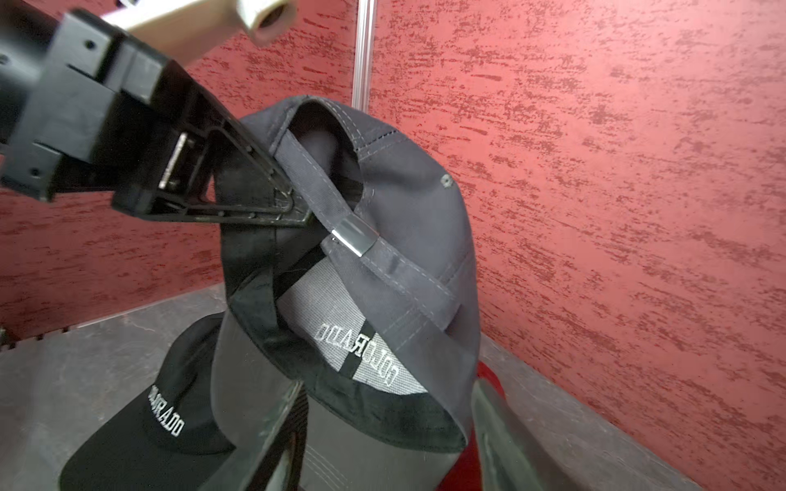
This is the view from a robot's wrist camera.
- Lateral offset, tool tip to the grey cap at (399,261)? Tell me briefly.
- From here, 0.005 meters right.
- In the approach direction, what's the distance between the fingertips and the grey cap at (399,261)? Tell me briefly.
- 0.073 meters forward.
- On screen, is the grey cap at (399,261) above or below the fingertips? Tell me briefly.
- The grey cap at (399,261) appears above the fingertips in the photo.
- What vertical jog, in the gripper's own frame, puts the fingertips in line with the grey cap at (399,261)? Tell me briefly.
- It's 0.008 meters up.
